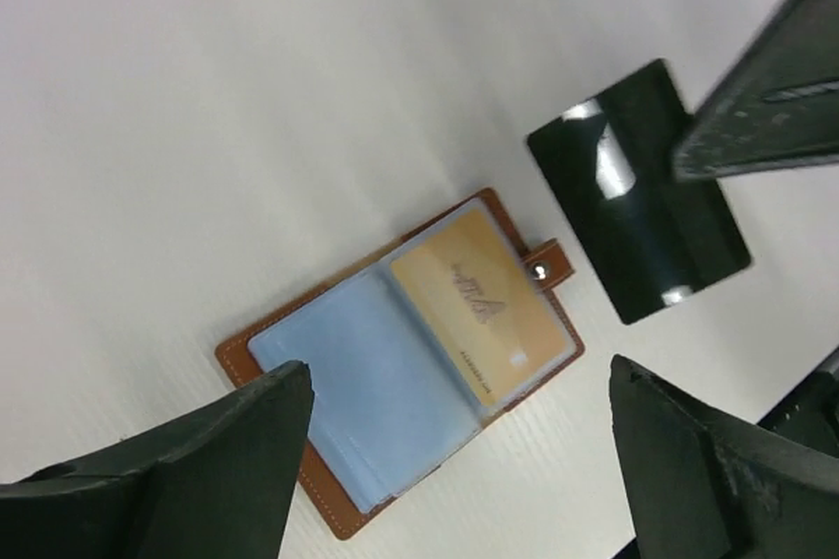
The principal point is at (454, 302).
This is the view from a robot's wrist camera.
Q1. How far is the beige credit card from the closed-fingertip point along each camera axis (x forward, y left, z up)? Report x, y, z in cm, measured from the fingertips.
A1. (12.0, -0.4, 3.0)

